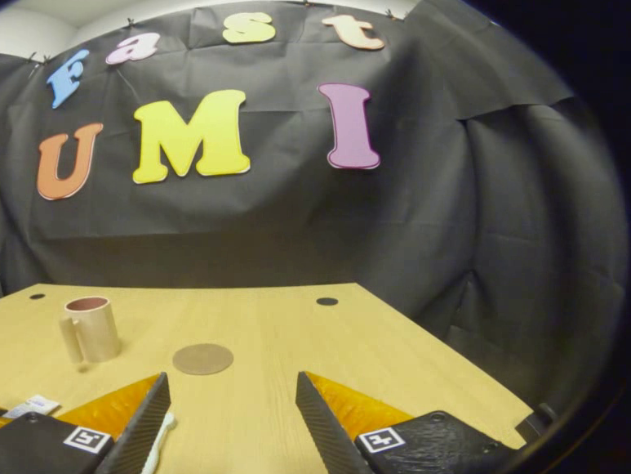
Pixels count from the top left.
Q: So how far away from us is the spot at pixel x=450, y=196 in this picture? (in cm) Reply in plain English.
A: About 72.8 cm from the camera.
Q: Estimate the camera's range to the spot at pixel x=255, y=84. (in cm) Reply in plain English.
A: The camera is 66.8 cm from the spot at pixel x=255, y=84.
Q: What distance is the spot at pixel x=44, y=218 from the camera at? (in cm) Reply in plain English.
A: 54.5 cm or so.
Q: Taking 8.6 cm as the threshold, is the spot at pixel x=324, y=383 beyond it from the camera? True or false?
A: True.
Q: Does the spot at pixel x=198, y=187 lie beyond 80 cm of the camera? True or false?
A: False.
